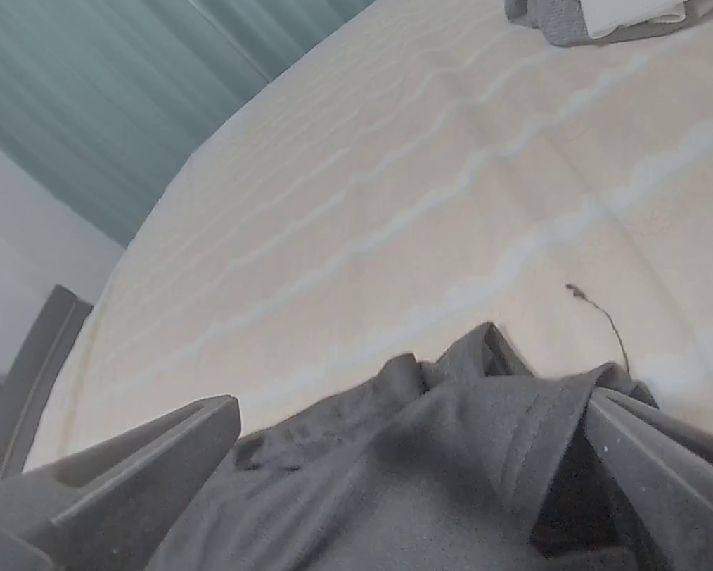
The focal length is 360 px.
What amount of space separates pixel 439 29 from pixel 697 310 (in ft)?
1.423

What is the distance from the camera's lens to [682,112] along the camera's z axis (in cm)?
12.3

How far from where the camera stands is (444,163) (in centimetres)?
22.9

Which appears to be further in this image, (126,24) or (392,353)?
(126,24)

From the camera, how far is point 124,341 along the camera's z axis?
51.8cm

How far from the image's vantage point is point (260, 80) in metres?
1.398

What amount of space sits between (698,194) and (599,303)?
6.4 centimetres

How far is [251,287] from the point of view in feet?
1.056

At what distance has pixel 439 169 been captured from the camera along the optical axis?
231mm

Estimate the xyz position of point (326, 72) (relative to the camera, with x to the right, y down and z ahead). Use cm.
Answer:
(-6.5, -40.5, 63.0)

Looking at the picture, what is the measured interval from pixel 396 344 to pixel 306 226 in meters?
0.167

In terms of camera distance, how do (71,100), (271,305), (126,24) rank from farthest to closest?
(71,100) > (126,24) > (271,305)

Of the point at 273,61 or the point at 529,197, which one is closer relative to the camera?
the point at 529,197

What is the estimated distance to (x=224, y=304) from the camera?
0.343 metres

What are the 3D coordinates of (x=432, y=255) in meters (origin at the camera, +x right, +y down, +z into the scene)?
(0.042, -0.016, 0.196)

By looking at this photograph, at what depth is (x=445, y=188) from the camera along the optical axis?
0.216m

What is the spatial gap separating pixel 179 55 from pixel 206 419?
68.36 inches

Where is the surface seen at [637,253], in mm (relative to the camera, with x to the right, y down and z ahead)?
(109, -8, 118)

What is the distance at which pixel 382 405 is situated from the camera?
0.150 metres

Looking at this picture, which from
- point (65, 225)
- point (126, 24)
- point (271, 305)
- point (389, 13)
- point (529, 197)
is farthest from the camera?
point (65, 225)

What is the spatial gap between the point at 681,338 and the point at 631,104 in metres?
0.131

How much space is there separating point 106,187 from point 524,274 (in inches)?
94.43

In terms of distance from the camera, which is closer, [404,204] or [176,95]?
[404,204]
